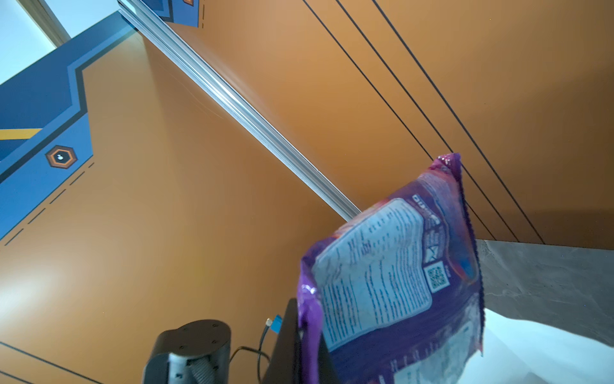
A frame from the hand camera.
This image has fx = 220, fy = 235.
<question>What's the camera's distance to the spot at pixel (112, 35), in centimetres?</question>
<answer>50.4</answer>
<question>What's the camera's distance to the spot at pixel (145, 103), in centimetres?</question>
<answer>51.9</answer>
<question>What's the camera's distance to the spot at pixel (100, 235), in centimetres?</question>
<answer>45.4</answer>
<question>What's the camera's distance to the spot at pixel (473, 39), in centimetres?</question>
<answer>23.9</answer>
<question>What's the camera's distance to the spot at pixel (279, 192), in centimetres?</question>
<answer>64.3</answer>
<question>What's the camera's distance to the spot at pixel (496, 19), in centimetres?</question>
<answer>21.8</answer>
